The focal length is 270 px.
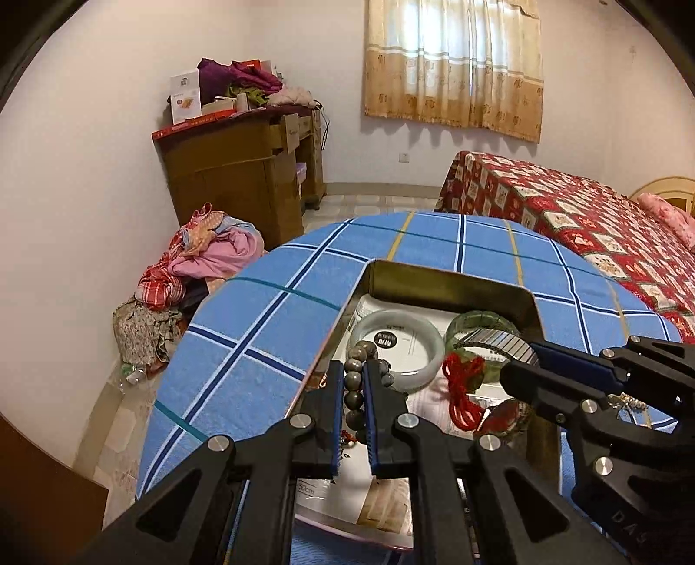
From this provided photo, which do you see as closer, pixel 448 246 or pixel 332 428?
pixel 332 428

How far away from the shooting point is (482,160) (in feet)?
3.018

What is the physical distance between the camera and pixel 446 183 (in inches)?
51.66

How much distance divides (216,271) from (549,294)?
3.432ft

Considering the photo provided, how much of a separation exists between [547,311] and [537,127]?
2.327 meters

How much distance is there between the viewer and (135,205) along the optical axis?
31.86 inches

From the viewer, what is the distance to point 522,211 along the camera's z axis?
612 mm

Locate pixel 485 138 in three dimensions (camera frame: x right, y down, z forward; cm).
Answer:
(112.3, -133.4, 171.6)

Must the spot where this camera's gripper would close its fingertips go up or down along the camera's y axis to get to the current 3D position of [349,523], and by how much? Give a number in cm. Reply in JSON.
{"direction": "down", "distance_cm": 8.8}

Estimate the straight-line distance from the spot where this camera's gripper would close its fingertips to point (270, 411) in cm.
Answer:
7.2

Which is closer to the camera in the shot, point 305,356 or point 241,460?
point 241,460

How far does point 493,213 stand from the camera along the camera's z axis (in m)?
0.814

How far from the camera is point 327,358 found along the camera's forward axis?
6.70 inches

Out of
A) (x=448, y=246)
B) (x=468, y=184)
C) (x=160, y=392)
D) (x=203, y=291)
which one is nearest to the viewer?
(x=160, y=392)

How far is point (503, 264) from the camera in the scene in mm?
288

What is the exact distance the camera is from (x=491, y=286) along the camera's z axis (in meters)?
0.204

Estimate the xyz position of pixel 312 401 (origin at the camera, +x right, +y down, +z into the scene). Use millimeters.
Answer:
(-14, 37, 92)

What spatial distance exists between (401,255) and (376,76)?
196.5 cm

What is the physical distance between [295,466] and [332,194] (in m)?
2.337

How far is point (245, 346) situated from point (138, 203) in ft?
3.717

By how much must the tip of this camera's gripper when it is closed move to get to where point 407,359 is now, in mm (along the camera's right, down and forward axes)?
(44, 12, 70)

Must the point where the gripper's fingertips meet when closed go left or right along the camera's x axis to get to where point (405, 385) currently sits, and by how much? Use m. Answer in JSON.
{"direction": "right", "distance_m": 0.038}

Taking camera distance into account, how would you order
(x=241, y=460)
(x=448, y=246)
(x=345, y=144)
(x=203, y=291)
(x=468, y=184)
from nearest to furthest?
(x=241, y=460)
(x=448, y=246)
(x=203, y=291)
(x=468, y=184)
(x=345, y=144)

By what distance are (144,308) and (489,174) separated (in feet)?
4.593

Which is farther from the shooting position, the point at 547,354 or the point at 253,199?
the point at 253,199

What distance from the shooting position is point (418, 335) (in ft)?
0.711

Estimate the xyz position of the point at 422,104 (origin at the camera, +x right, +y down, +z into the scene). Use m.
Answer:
(0.536, -1.455, 1.552)
